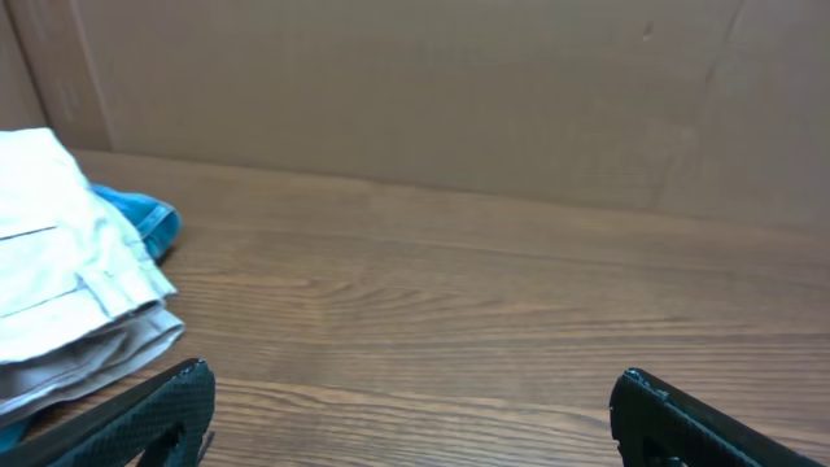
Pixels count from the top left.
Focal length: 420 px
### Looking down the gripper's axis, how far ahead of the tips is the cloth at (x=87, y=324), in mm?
Looks like 120 mm.

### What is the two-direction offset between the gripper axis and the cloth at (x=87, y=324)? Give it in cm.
It's 19 cm left and 8 cm down in the gripper's frame.

